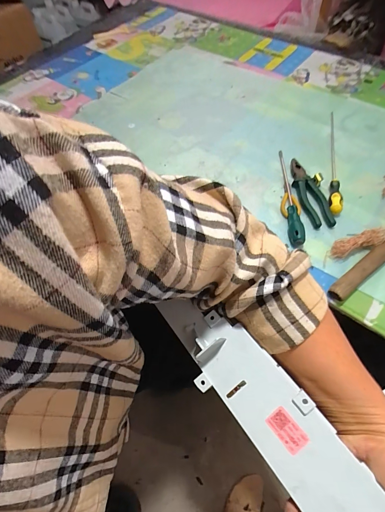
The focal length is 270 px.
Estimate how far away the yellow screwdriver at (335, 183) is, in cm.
66.6
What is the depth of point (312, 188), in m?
0.592
